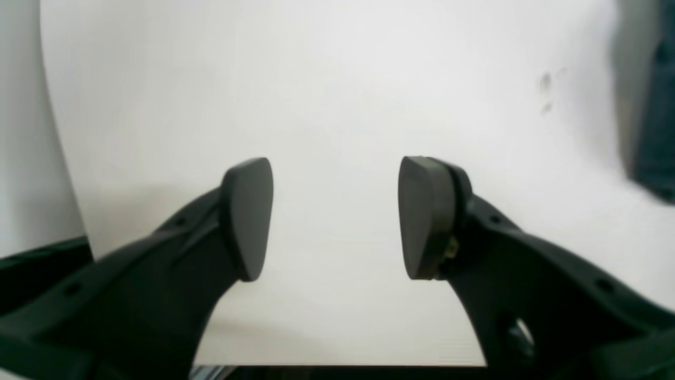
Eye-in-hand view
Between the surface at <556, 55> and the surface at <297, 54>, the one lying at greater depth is the surface at <297, 54>.
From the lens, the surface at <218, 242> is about 0.08 m away.
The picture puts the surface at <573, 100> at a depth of 0.18 m.
